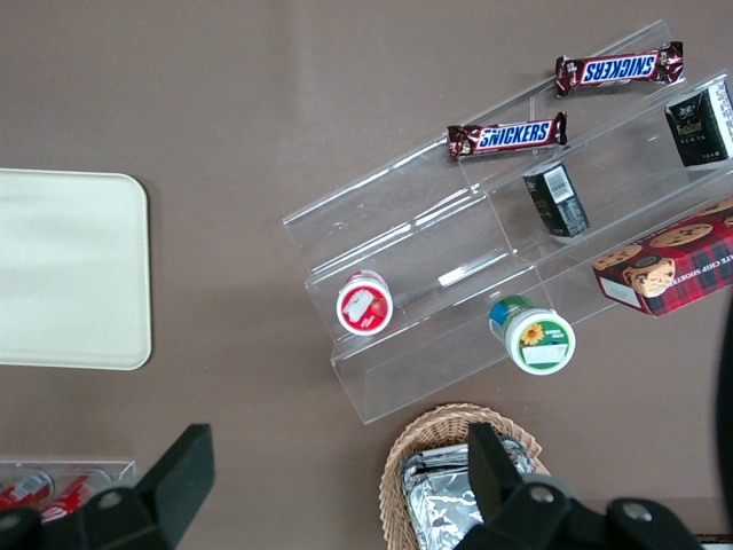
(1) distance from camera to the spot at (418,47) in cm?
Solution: 53.5 centimeters
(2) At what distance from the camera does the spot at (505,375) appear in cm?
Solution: 60.5 centimeters
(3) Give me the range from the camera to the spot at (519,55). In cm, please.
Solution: 53.4 centimeters
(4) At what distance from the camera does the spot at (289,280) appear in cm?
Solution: 58.2 centimeters
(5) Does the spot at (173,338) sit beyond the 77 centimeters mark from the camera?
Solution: no
